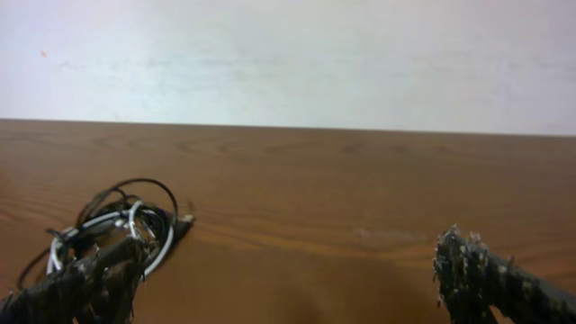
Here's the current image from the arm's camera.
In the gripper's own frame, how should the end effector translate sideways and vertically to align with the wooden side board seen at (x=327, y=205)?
right 5.5 cm / down 15.0 cm
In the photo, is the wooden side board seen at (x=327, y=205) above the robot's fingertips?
yes
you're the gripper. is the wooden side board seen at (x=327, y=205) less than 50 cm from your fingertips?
yes
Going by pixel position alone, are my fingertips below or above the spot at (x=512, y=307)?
above
